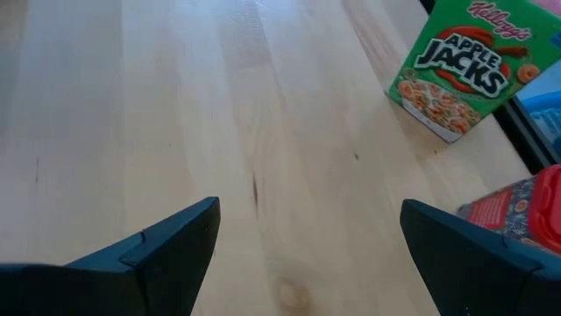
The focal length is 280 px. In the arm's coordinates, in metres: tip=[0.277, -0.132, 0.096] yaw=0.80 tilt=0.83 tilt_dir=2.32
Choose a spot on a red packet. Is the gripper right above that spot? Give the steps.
Red packet: at (526, 215)
Going straight down, the gripper lands at: (289, 255)
Offset right in the image ≈ 0.120 m
Offset up in the image ≈ 0.010 m
Image right, in the arm's axes = (cos(yaw), sin(yaw)) = (cos(0.80), sin(0.80)) = (0.697, 0.717)
Image up, in the arm's axes = (-sin(yaw), cos(yaw)) = (-0.717, 0.697)
Move = offset right × image right + offset up × image up = 0.120 × (0.697, 0.717) + 0.010 × (-0.717, 0.697) = (0.076, 0.093) m
Goal = tip + move = (0.277, -0.132) + (0.076, 0.093) = (0.353, -0.039) m
Distance to move = √(0.076² + 0.093²) = 0.120 m
Lined up (within 0.02 m)? 0.120 ≥ 0.02, so no
